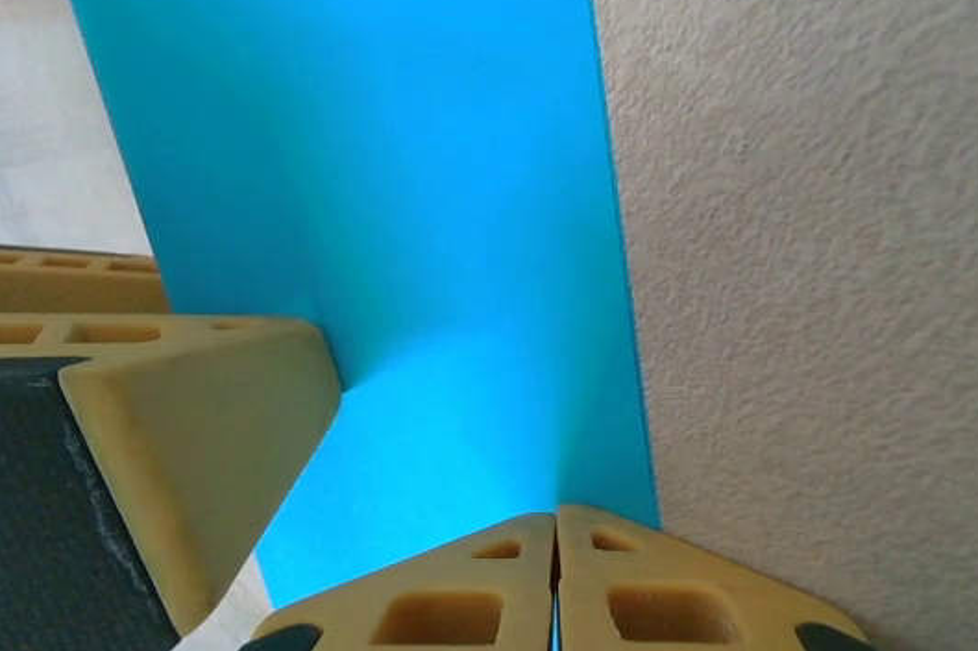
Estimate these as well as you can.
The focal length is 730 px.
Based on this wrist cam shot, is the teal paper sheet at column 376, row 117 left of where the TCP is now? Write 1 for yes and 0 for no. 1
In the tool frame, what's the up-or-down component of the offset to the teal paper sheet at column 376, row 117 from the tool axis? The vertical component of the teal paper sheet at column 376, row 117's offset from the gripper axis, in the wrist image, is 5 centimeters up.
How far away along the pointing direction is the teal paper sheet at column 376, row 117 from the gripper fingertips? The approach depth from the fingertips to the teal paper sheet at column 376, row 117 is about 2 centimeters.
